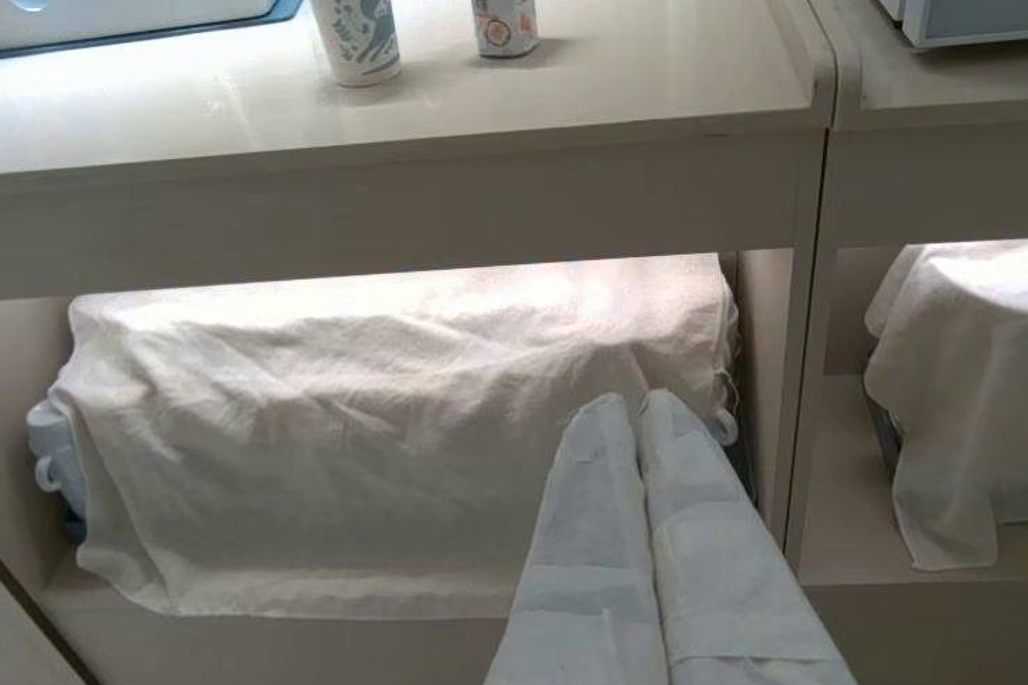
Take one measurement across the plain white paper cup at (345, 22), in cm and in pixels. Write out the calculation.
Actual size ~ 5.4 cm
Opposite edges: (318, 26), (392, 16)
Size in the image = sqrt((392 - 318)**2 + (26 - 16)**2) = 75 px
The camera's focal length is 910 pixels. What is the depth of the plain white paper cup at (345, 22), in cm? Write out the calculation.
Depth = focal length * actual size / size in the image = 910 * 5.4 / 75 = 65.5 cm
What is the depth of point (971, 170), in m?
0.599
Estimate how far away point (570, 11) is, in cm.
76.7
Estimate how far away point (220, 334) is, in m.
0.984
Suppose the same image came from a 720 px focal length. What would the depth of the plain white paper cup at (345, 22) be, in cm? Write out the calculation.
Depth = focal length * actual size / size in the image = 720 * 5.4 / 75 = 51.8 cm
